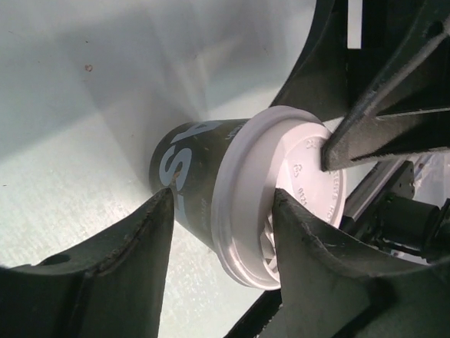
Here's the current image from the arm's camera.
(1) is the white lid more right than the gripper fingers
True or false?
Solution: True.
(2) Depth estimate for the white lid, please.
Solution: 135 millimetres.
